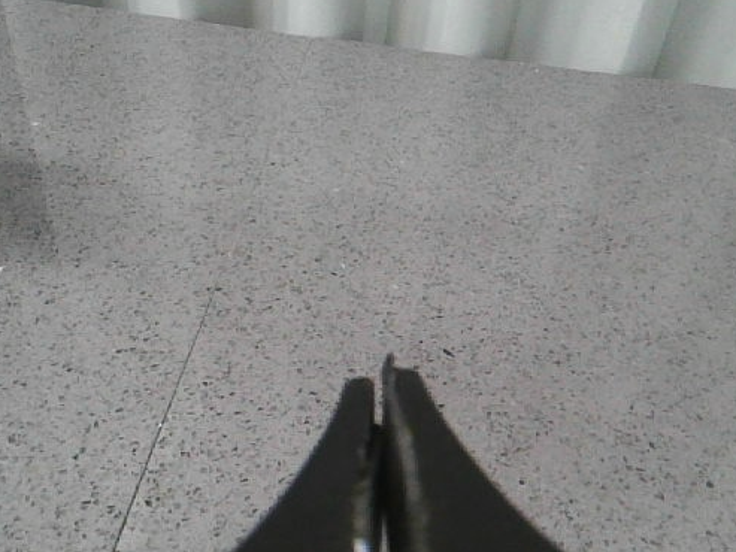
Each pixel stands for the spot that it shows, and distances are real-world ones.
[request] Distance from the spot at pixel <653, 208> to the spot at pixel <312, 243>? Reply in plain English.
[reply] The distance of the spot at pixel <312, 243> from the spot at pixel <653, 208> is about 23.0 cm.
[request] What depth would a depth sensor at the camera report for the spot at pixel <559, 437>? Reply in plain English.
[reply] The range from the camera to the spot at pixel <559, 437> is 33.5 cm.
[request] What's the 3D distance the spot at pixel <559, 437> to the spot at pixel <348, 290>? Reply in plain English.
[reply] Measured in 3D, the distance from the spot at pixel <559, 437> to the spot at pixel <348, 290> is 12.9 cm.
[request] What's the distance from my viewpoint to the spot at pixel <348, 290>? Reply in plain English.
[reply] In this image, the depth of the spot at pixel <348, 290> is roughly 39.3 cm.
